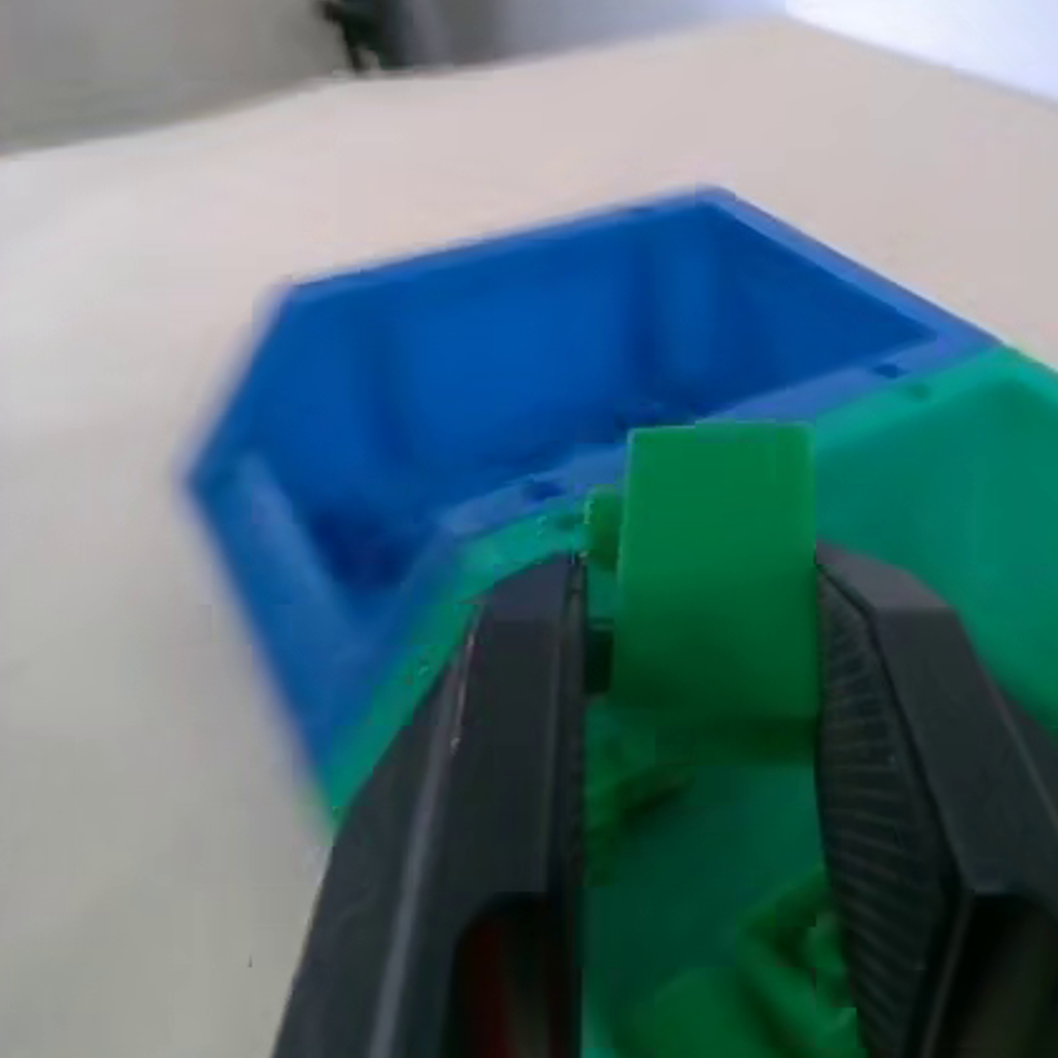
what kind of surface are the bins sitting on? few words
plain beige/off-white tabletop
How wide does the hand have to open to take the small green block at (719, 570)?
about 1.8 centimeters
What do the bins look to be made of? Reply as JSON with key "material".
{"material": "plastic"}
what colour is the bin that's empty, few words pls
blue
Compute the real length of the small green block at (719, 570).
about 2.8 centimeters
